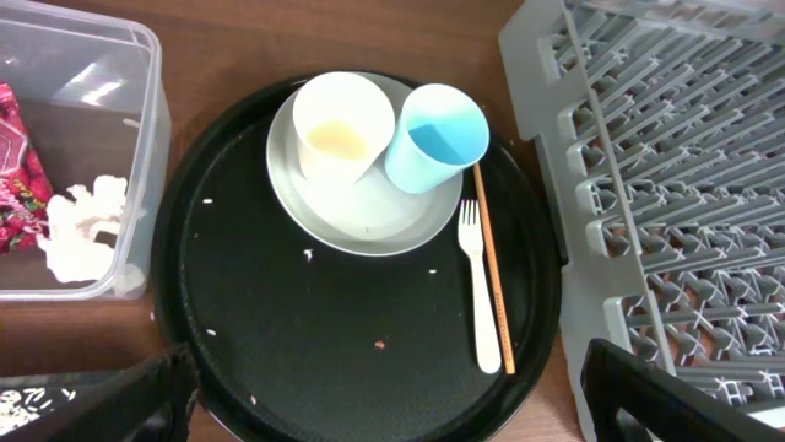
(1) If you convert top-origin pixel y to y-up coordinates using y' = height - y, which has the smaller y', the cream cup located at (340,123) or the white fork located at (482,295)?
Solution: The white fork
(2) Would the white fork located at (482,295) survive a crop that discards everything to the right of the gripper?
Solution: No
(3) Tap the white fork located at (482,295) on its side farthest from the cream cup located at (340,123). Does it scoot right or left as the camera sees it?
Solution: Left
